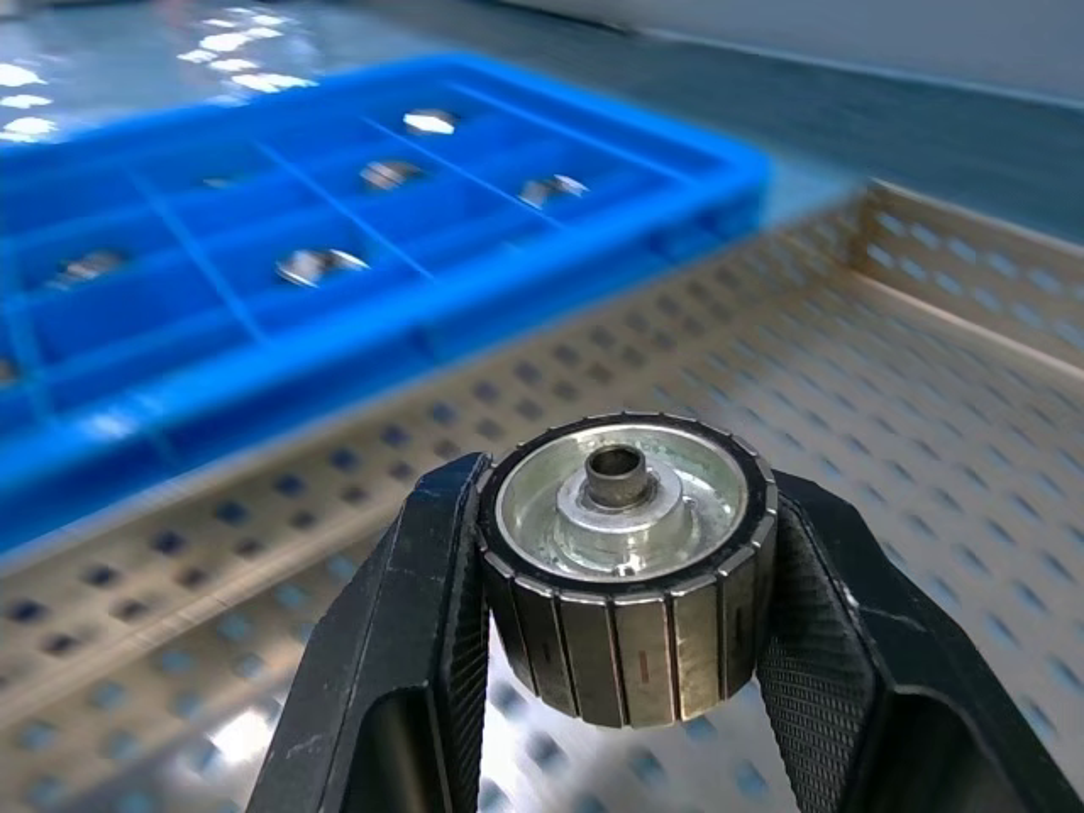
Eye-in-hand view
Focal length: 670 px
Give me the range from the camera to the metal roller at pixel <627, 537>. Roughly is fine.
Roughly 7 centimeters from the viewpoint.
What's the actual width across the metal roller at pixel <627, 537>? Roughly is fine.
Somewhere near 3 centimeters.
